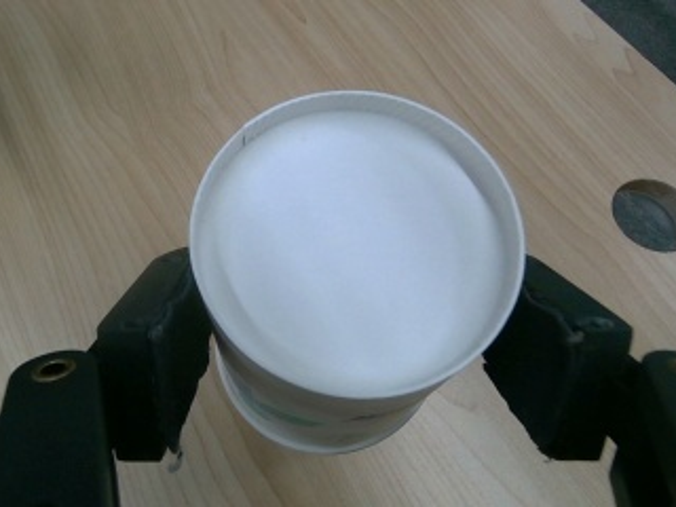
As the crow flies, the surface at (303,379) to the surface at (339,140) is 4.6 cm.
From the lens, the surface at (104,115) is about 30.5 cm away.
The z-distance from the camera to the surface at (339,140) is 9.0 cm.
